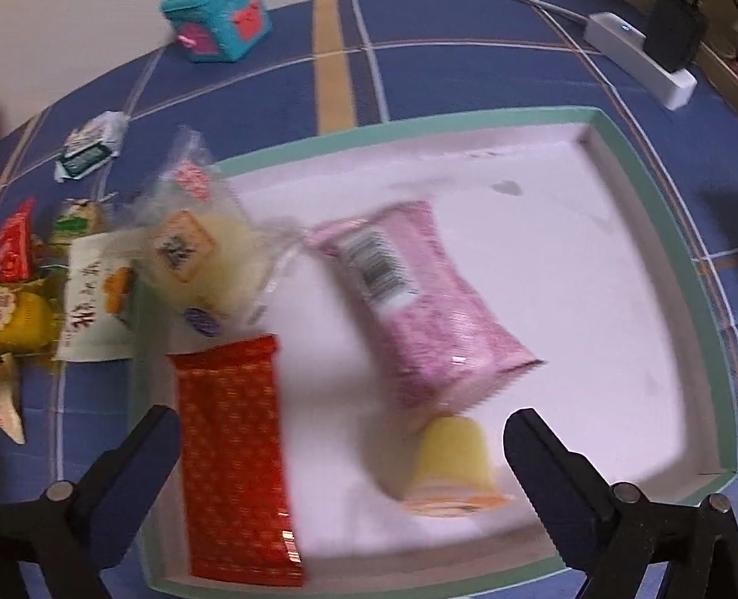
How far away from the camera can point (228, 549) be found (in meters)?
0.15

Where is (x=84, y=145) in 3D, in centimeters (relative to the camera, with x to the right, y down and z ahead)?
(-24.1, -13.3, 24.7)

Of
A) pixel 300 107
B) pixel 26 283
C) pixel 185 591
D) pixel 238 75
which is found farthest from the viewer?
pixel 238 75

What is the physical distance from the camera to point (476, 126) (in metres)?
0.21

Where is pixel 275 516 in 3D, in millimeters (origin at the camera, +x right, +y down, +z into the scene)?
(-40, 98, 151)

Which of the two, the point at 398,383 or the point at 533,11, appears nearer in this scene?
the point at 398,383

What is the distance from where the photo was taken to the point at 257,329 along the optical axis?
18.9cm

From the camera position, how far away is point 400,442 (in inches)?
6.55

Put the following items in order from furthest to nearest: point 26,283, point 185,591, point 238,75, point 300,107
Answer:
point 238,75 > point 300,107 > point 26,283 > point 185,591

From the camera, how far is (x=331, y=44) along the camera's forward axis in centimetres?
28.7

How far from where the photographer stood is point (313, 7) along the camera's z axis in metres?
0.33

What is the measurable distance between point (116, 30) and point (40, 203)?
241 mm

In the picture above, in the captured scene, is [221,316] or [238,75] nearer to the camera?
[221,316]

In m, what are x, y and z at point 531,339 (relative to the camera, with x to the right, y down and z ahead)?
(0.080, 0.020, 0.178)

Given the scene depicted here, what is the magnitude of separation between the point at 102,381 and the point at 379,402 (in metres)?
0.17

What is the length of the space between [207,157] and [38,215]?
0.25 metres

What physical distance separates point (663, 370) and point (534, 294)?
8.8 centimetres

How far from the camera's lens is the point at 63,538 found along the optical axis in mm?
43

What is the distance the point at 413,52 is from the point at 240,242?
9.05 inches

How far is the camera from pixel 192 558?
146mm

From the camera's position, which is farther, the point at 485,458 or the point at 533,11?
the point at 533,11

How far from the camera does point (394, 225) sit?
16.7 centimetres

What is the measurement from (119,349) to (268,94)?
217 mm
